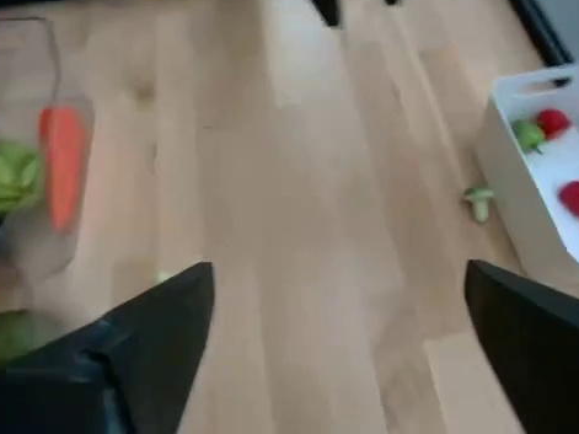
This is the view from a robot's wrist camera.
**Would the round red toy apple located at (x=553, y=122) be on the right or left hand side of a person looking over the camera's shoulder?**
Right.

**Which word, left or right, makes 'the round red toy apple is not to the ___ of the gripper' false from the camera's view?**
Right.

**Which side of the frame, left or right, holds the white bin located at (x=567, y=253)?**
Right.

